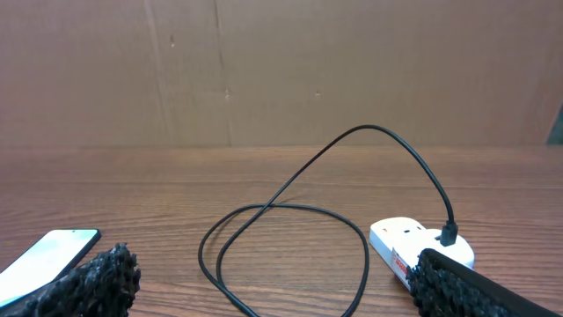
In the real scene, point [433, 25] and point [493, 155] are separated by 0.275 m, point to point.
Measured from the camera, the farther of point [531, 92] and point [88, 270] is point [531, 92].
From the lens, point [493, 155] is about 0.551 m away.
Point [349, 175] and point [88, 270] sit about 0.468 m from each other.
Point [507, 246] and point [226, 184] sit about 0.402 m from each other.
